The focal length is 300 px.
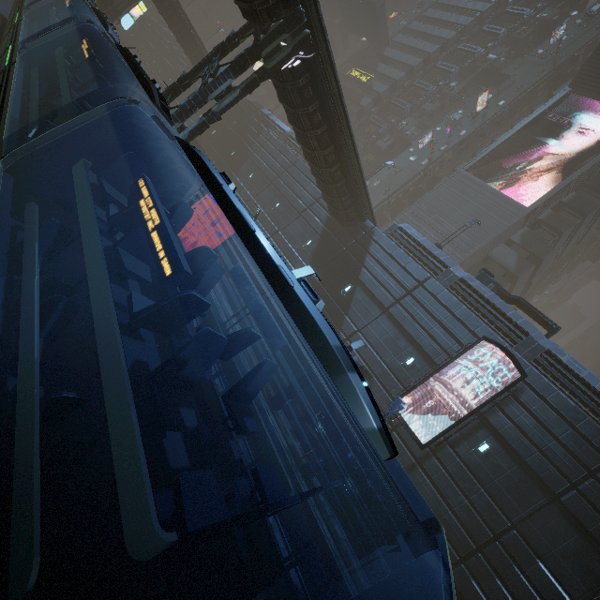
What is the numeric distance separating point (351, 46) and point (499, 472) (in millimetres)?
76715

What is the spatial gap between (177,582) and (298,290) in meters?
2.55

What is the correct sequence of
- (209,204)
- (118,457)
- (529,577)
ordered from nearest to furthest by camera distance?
(118,457)
(529,577)
(209,204)

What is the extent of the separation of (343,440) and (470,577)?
7.66 meters

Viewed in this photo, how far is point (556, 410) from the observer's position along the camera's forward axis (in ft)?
48.1

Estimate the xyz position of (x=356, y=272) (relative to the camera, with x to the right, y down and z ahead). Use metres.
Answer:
(4.15, -2.02, 21.94)

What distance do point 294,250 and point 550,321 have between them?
1818cm

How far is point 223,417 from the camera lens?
4016mm

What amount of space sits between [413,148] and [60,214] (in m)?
44.4

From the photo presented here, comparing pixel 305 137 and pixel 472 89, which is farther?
pixel 472 89

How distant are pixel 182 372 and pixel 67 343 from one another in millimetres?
3523

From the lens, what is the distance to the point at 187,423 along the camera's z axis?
2791 mm

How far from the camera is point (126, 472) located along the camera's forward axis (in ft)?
6.99

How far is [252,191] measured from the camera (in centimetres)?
3058

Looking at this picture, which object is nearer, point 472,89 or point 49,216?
point 49,216

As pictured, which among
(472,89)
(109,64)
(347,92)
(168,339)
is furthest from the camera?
(347,92)

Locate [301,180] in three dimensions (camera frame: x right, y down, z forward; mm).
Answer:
(132, -11237, 28203)

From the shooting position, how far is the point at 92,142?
5.68 m

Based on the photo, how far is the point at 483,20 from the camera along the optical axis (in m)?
43.6

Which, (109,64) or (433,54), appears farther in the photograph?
(433,54)

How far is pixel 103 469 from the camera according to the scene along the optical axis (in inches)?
166

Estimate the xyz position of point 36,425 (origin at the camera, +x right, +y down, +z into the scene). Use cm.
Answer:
(-235, 111, 267)

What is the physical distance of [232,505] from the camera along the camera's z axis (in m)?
3.21
